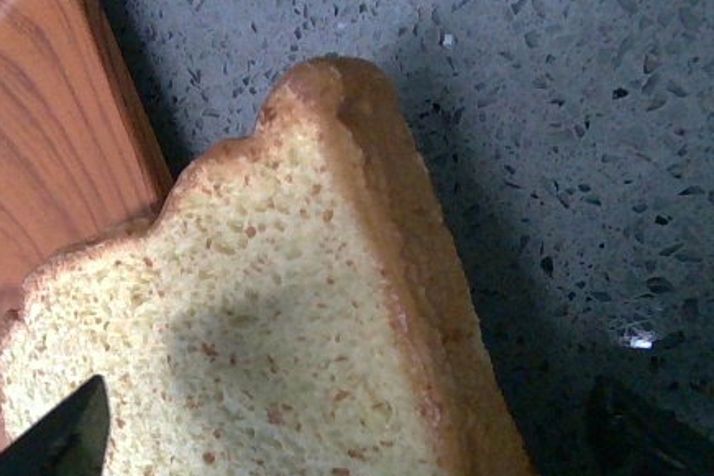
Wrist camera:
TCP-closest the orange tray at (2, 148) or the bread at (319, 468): the bread
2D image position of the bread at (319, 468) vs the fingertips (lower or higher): lower
